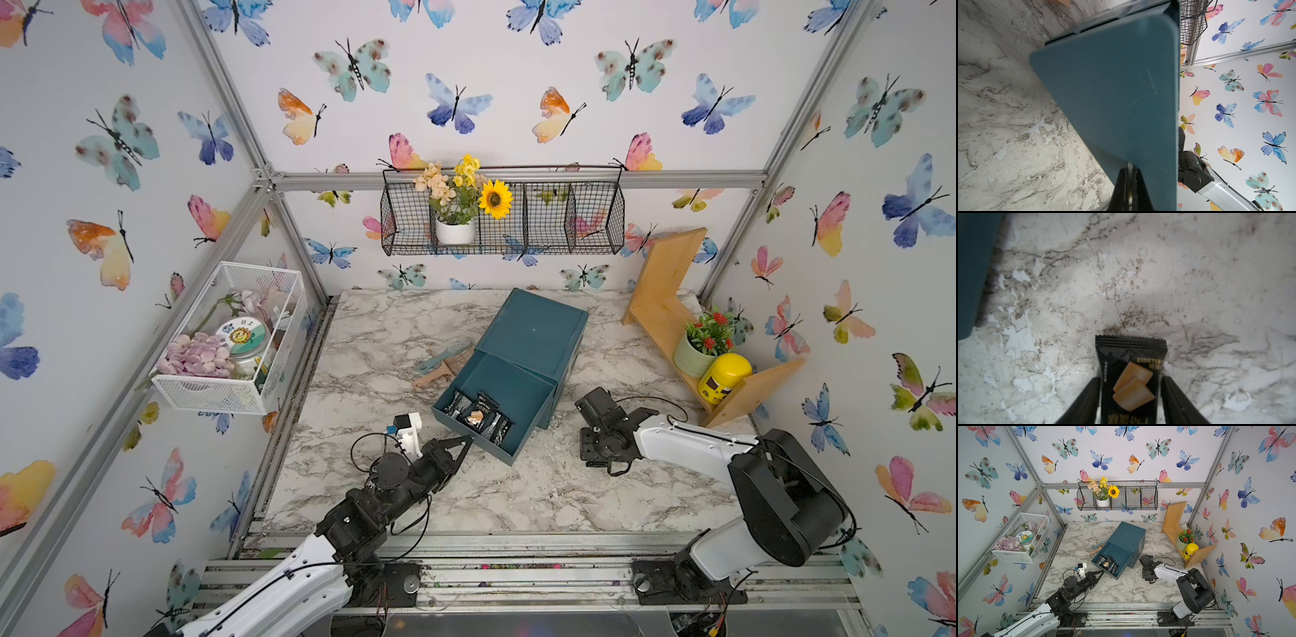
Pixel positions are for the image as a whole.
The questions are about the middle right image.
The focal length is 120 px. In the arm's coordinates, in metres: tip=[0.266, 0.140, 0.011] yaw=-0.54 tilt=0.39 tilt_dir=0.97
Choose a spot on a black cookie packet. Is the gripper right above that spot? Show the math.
Black cookie packet: pixel (1131, 352)
Spot straight below the gripper: (1128, 385)
Error right in the picture ≈ 0.002 m
Error up in the picture ≈ 0.028 m
Picture right, in the arm's axes = (cos(yaw), sin(yaw)) = (cos(-0.54), sin(-0.54)) = (0.858, -0.514)
Picture up, in the arm's axes = (-sin(yaw), cos(yaw)) = (0.514, 0.858)
Move = error right × picture right + error up × picture up = 0.002 × (0.858, -0.514) + 0.028 × (0.514, 0.858) = (0.016, 0.023) m
Goal = tip + move = (0.266, 0.140) + (0.016, 0.023) = (0.282, 0.163) m
Length of the move = √(0.016² + 0.023²) = 0.028 m
Lined up (within 0.02 m)? 0.028 ≥ 0.02, so no
